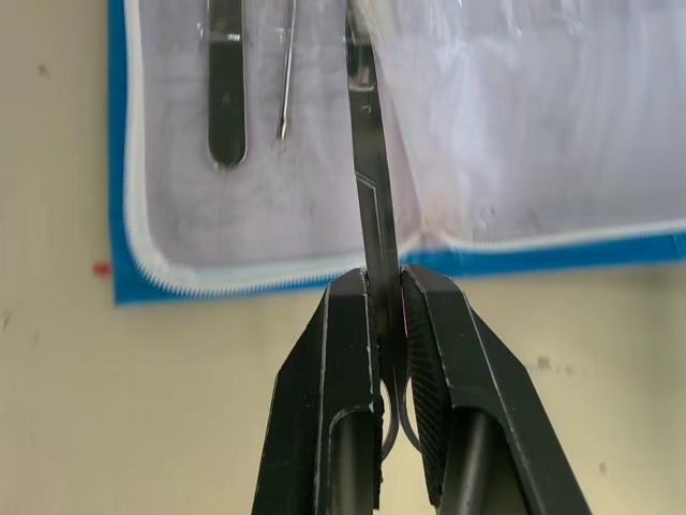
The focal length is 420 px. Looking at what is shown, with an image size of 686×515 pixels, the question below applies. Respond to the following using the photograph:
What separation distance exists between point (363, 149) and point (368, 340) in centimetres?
6.7

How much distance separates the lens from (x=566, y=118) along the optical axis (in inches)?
5.69

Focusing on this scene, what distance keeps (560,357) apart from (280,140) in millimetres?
127

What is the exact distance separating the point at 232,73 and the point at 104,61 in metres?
0.040

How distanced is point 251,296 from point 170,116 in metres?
0.059

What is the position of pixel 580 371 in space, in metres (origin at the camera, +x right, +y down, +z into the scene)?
(0.089, 0.044, 0.157)

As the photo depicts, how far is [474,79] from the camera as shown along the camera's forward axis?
0.140 metres

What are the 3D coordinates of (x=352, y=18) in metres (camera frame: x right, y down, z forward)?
(0.003, -0.075, 0.133)

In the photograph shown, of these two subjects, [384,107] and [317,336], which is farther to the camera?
[384,107]

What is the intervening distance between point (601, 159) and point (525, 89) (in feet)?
0.120

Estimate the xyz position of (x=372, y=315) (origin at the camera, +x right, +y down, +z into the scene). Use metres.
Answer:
(0.005, 0.011, 0.075)

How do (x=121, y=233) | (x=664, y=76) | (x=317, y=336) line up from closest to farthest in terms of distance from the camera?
(x=317, y=336) → (x=121, y=233) → (x=664, y=76)

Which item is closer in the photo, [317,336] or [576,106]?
[317,336]

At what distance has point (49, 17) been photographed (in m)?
0.125

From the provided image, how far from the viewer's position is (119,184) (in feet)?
0.410

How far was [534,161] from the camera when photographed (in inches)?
5.62

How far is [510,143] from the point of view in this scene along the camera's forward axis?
14.2 cm

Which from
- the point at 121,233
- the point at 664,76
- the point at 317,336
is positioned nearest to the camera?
the point at 317,336

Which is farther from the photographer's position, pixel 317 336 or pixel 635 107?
pixel 635 107

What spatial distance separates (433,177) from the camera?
0.137 metres

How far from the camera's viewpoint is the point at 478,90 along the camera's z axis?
140mm

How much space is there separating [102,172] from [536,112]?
0.143 meters

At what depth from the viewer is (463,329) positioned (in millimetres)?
69
